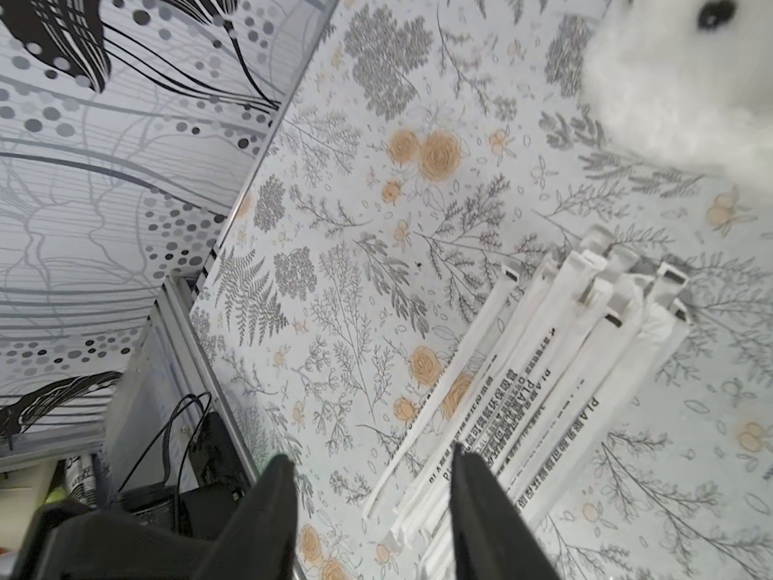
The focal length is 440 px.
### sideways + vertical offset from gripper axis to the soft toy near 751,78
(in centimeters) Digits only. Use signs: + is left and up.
(-14.8, 5.8)

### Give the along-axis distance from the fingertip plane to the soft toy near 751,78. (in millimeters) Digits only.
120

